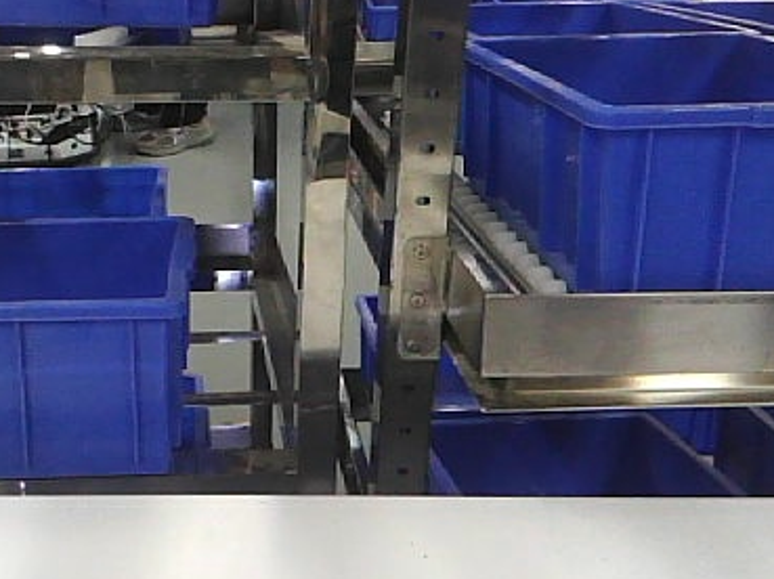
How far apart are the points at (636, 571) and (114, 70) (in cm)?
56.2
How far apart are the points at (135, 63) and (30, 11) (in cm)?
42.6
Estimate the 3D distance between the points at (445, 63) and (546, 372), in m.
0.265
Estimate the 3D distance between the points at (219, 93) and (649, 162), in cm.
34.1
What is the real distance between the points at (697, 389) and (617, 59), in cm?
49.2
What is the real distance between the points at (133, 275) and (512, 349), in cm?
55.3
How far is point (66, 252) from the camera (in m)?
1.231
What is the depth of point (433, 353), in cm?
96.8
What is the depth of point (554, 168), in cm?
90.6
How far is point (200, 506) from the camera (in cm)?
84.2
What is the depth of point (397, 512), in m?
0.843
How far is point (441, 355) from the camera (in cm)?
96.5
